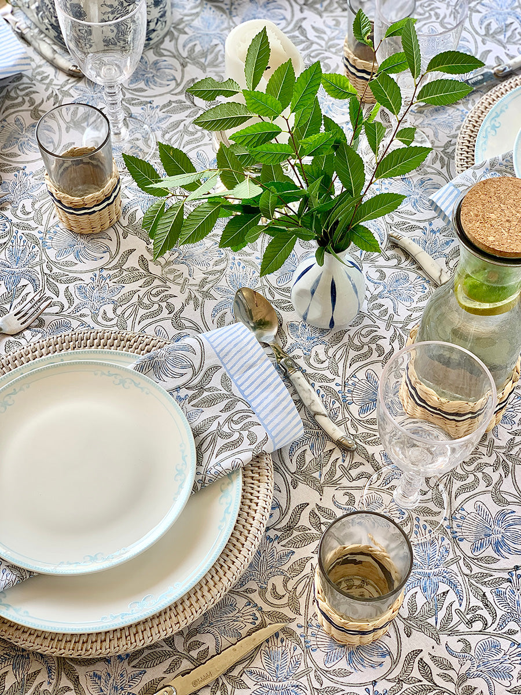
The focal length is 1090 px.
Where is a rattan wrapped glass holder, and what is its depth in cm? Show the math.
Location: (349, 625)
Endpoints: (316, 610), (386, 630)
Span in pixels = √((386 - 316)² + (630 - 610)²) = 73 px
True span ≈ 6.2 cm
Distance = focal length × true span / span in pixels = 1090 × 6.2 / 73 = 92.6 cm
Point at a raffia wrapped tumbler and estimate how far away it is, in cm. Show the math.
Location: (80, 167)
Endpoints: (66, 103), (94, 233)
Span in pixels = √((94 - 66)² + (233 - 103)²) = 133 px
True span ≈ 13.9 cm
Distance = focal length × true span / span in pixels = 1090 × 13.9 / 133 = 113.9 cm
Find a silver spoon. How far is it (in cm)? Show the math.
Location: (267, 334)
Endpoints: (239, 289), (347, 449)
Span in pixels = √((347 - 239)² + (449 - 289)²) = 193 px
True span ≈ 19.5 cm
Distance = focal length × true span / span in pixels = 1090 × 19.5 / 193 = 110.1 cm
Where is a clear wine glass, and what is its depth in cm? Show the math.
Location: (430, 420)
Endpoints: (402, 517), (449, 343)
Span in pixels = √((449 - 402)² + (517 - 343)²) = 180 px
True span ≈ 16.0 cm
Distance = focal length × true span / span in pixels = 1090 × 16.0 / 180 = 96.9 cm
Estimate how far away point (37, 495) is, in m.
0.960
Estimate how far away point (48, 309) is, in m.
1.133
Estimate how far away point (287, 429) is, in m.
1.008
